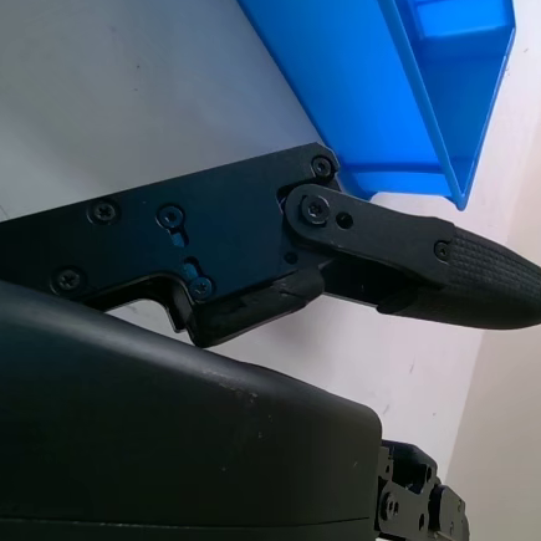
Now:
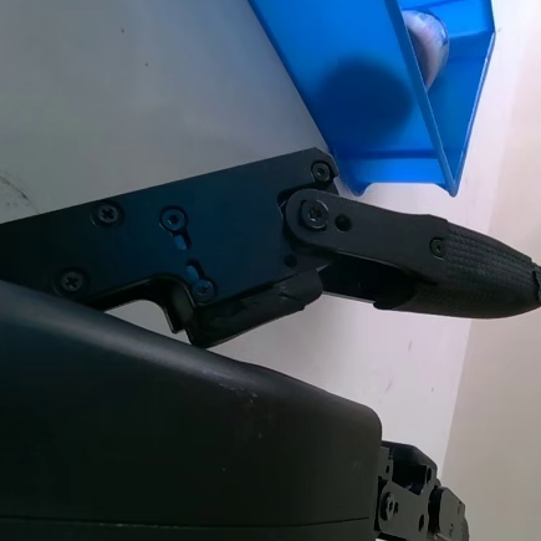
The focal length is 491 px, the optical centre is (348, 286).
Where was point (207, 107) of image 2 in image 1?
[202, 113]
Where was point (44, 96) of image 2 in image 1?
[21, 94]
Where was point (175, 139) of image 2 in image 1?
[165, 145]
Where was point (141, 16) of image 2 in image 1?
[135, 17]
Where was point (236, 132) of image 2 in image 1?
[234, 140]
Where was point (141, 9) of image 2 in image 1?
[135, 9]
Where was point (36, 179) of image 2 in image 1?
[6, 180]
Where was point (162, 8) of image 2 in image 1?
[159, 9]
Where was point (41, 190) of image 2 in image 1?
[11, 192]
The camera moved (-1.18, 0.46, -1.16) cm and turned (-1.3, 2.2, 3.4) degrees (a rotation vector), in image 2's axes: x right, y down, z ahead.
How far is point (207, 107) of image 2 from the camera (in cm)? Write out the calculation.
Match in image 1: (202, 113)
Lens distortion: small
With the camera's turn undone = (202, 113) rotated by (1.3, -2.2, -3.4) degrees = (169, 108)
Shift in x = 169 − 207 = -38 px
Pixels from centre = 169 − 348 = -179 px
Depth = (focal length × move right − pixels from centre × move ahead) / shift = (491 × (-1.18) − (-179) × (-1.16)) / (-38) = (-579.38 − 207.64) / (-38) = -787.02 / (-38) = 20.7 cm
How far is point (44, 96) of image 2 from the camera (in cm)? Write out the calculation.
Match in image 1: (21, 94)
Lens distortion: small
With the camera's turn undone = (21, 94) rotated by (1.3, -2.2, -3.4) degrees = (-22, 97)
Shift in x = -22 − 44 = -66 px
Pixels from centre = -22 − 348 = -370 px
Depth = (focal length × move right − pixels from centre × move ahead) / shift = (491 × (-1.18) − (-370) × (-1.16)) / (-66) = (-579.38 − 429.2) / (-66) = -1008.58 / (-66) = 15.3 cm
